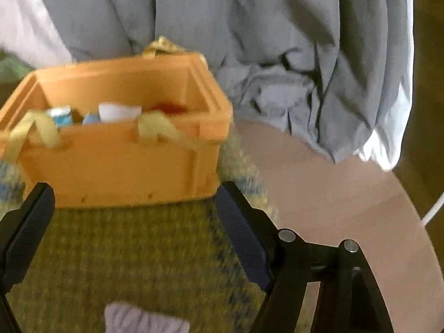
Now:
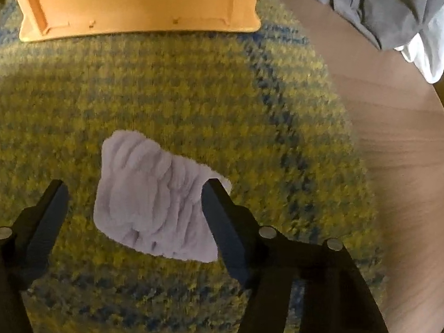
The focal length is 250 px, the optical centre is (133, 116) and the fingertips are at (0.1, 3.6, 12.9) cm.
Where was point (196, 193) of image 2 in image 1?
out of view
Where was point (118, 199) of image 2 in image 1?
out of view
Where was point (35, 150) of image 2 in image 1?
[52, 301]
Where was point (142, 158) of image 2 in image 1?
[130, 322]
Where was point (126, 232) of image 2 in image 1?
out of view
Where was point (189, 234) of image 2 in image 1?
out of view
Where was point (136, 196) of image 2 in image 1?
out of view
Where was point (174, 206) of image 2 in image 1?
out of view
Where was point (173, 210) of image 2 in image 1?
out of view
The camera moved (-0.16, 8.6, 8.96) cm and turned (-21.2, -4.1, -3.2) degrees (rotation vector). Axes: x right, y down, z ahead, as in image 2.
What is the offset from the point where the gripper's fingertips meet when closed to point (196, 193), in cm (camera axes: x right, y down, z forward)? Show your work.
In image 1: out of view, so can't triangulate
Depth ~ 12.9 cm
Right of the camera ~ 3.4 cm
Down from the camera ~ 4.2 cm
From the fingertips = (right, down, depth) - fingertips = (3.4, 4.2, 12.9) - (0.1, 3.6, 12.9) = (3.3, 0.6, 0.0) cm
Between the fingers? maybe
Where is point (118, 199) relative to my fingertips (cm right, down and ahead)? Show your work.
In image 1: out of view, so can't triangulate
Depth ~ 11.2 cm
Right of the camera ~ -0.7 cm
Down from the camera ~ 3.9 cm
From the fingertips = (right, down, depth) - fingertips = (-0.7, 3.9, 11.2) - (0.1, 3.6, 12.9) = (-0.8, 0.3, -1.7) cm
Between the fingers? yes
